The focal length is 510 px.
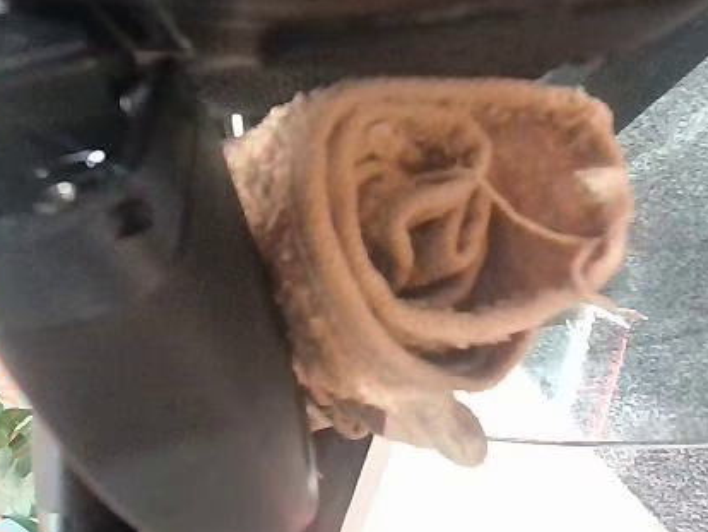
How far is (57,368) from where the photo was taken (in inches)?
2.27

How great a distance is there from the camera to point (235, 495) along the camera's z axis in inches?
3.18

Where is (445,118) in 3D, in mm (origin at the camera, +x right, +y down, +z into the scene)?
(13, -21, 75)

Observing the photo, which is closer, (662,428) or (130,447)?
(130,447)

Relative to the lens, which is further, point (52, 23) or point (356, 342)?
point (356, 342)

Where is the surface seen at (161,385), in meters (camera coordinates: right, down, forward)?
(-0.024, 0.015, 0.062)

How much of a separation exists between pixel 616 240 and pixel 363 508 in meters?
0.117

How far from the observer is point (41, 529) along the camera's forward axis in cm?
16.0

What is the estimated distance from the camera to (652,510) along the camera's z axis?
1.950 ft

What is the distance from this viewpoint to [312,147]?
74mm

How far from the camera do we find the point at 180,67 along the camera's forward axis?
0.058 metres

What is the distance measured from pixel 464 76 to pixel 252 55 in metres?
0.027

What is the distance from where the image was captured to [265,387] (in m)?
0.075

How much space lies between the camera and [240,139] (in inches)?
3.17

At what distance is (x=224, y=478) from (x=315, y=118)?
55 mm

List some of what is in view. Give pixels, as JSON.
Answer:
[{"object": "tan cloth", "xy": [442, 240]}]

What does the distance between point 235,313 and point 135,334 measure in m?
0.013
